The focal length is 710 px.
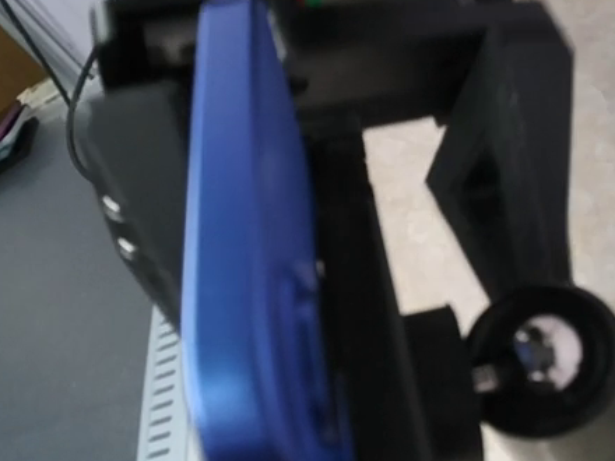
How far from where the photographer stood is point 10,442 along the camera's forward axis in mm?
494

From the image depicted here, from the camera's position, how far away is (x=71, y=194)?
656mm

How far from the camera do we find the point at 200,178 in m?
0.069

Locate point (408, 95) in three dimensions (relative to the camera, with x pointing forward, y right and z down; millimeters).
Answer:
(164, 24, -32)

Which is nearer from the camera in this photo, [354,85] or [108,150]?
[108,150]

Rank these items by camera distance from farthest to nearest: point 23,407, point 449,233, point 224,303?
point 23,407 → point 449,233 → point 224,303

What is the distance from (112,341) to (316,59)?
1.305ft

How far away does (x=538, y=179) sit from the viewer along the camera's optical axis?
0.494ft

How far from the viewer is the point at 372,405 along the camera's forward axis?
0.290 feet

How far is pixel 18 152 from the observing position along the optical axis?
76.0 centimetres

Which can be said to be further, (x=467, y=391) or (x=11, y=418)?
(x=11, y=418)

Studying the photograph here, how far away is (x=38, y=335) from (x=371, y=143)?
0.304 m

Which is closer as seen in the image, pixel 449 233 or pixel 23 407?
pixel 449 233

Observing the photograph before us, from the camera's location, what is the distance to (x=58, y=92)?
0.809 meters

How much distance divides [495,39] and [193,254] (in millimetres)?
113

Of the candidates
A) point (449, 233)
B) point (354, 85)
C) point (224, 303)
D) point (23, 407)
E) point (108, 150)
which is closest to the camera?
point (224, 303)

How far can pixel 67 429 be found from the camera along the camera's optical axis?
0.470m

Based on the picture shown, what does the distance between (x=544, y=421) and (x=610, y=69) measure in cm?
35.5

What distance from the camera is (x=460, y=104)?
0.573 ft

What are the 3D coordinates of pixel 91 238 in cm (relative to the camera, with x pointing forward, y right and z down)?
(59.3, -18.3, 0.7)

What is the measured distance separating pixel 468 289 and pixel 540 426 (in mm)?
269

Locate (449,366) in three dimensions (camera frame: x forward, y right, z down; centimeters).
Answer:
(10.2, 2.1, 2.0)

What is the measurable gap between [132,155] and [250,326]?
0.084 meters
